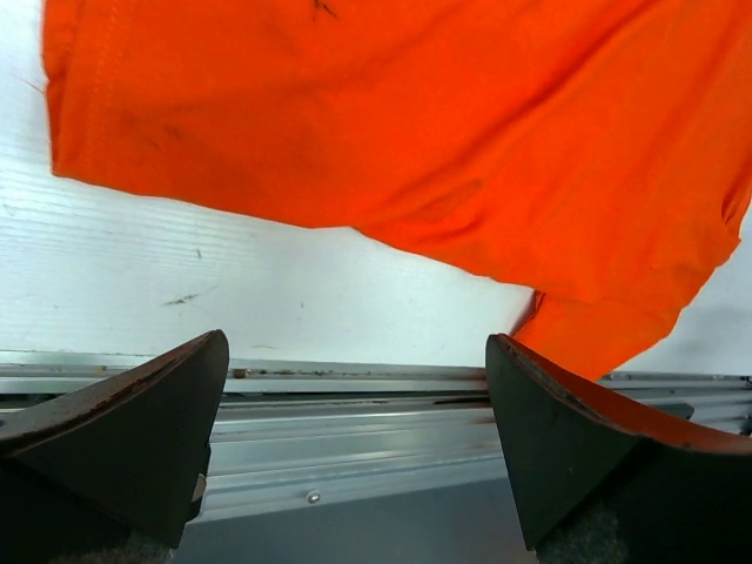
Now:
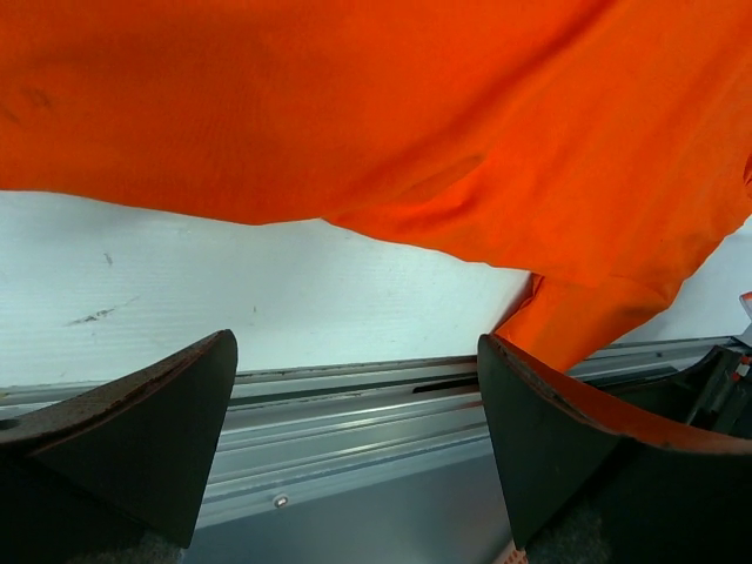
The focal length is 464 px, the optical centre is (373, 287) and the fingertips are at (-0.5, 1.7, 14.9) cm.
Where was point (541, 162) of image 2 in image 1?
[532, 192]
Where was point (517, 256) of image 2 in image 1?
[518, 272]
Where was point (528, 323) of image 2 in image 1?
[533, 337]
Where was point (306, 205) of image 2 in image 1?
[346, 215]
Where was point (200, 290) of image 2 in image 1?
[262, 284]
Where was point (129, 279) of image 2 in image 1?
[212, 271]
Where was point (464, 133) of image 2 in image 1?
[467, 164]
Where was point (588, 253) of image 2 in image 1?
[581, 272]
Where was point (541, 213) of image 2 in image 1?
[536, 235]
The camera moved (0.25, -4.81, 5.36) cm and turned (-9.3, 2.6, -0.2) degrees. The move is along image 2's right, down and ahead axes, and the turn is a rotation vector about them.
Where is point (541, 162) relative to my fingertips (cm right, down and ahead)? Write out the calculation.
In image 1: (532, 192)
Lens distortion: small
With the camera's turn undone = (532, 192) rotated by (9.3, -2.6, 0.2) degrees = (516, 113)
Shift in y = 113 − 162 = -49 px
Pixels from centre = 113 − 287 = -174 px
Depth = (focal length × move down − pixels from centre × move ahead) ÷ shift = (464 × (-4.81) − (-174) × 5.36) ÷ (-49) = (-2231.84 − (-932.64)) ÷ (-49) = -1299.2 ÷ (-49) = 26.5 cm
Right of the camera = (x − centre x) × depth ÷ focal length = (541 − 373) × 26.5 ÷ 464 = 9.6 cm
Down from the camera = (y − centre y) × depth ÷ focal length = (162 − 287) × 26.5 ÷ 464 = -7.1 cm
Offset = (right, down, depth) − fingertips = (9.6, -7.1, 26.5) − (-0.5, 1.7, 14.9) = (10.1, -8.8, 11.6) cm
Would closing now pinch that exact spot? no
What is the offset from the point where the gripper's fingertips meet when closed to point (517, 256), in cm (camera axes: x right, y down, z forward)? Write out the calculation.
In image 1: (518, 272)
Lens distortion: small
With the camera's turn undone = (518, 272) rotated by (9.3, -2.6, 0.2) degrees = (498, 197)
Shift in y = 197 − 256 = -59 px
Pixels from centre = 197 − 287 = -90 px
Depth = (focal length × move down − pixels from centre × move ahead) ÷ shift = (464 × (-4.81) − (-90) × 5.36) ÷ (-59) = (-2231.84 − (-482.4)) ÷ (-59) = -1749.44 ÷ (-59) = 29.7 cm
Right of the camera = (x − centre x) × depth ÷ focal length = (517 − 373) × 29.7 ÷ 464 = 9.2 cm
Down from the camera = (y − centre y) × depth ÷ focal length = (256 − 287) × 29.7 ÷ 464 = -2.0 cm
Offset = (right, down, depth) − fingertips = (9.2, -2.0, 29.7) − (-0.5, 1.7, 14.9) = (9.7, -3.7, 14.8) cm
Would closing now pinch that exact spot? no
